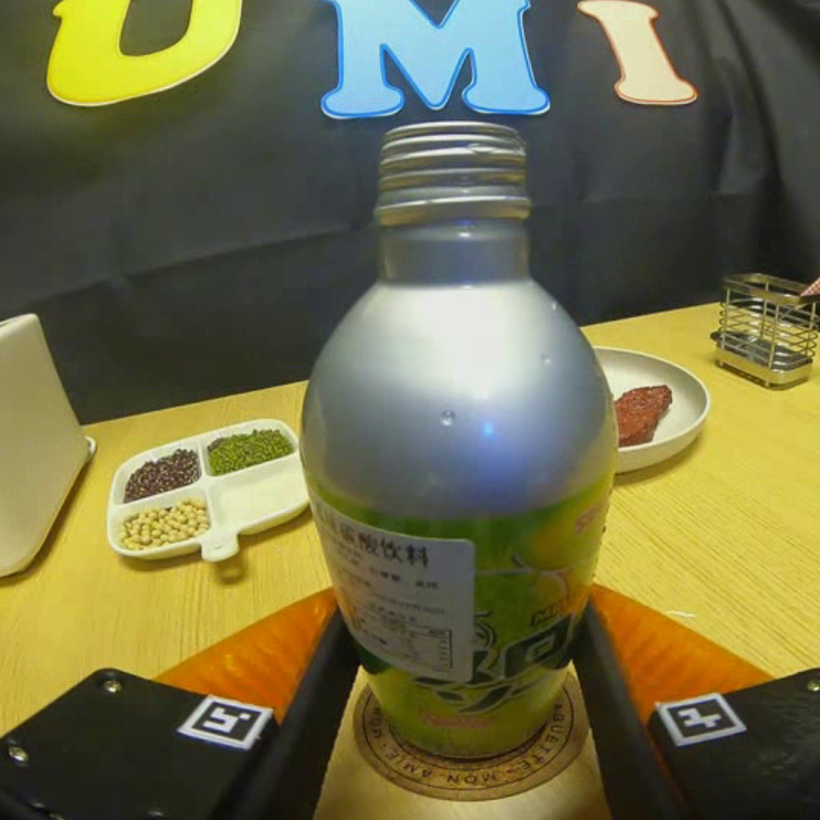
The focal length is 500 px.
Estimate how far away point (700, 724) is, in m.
0.060
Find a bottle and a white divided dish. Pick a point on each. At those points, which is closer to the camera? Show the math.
Bottle: at (457, 399), depth ≈ 7.6 cm
White divided dish: at (252, 498), depth ≈ 29.4 cm
Comparison: 7.6 < 29.4
Closer: bottle
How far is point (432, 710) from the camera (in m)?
0.106
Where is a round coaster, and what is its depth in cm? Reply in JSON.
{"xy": [402, 761], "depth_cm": 11.7}
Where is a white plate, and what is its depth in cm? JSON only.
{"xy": [632, 368], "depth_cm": 43.8}
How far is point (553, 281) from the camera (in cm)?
71.5
